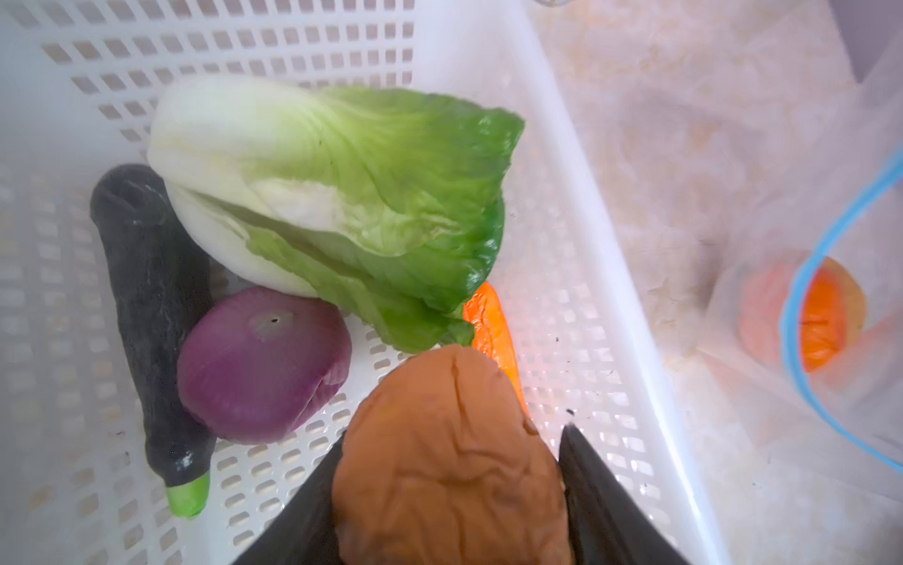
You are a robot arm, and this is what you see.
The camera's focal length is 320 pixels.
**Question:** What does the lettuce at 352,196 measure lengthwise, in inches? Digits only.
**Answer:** 6.1

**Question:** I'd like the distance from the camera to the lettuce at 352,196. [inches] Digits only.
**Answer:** 5.0

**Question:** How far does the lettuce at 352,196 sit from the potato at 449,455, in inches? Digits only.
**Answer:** 3.9

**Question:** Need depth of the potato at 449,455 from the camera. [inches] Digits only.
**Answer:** 2.6

